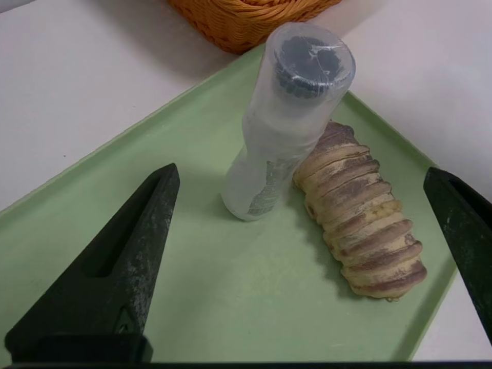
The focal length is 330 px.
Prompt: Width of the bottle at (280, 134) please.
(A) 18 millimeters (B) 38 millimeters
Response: B

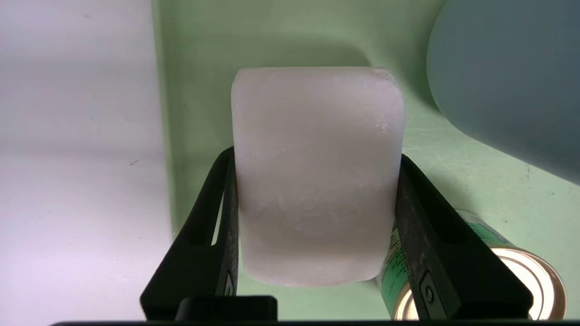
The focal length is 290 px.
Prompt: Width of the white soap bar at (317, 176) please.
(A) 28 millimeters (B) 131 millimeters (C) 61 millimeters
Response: C

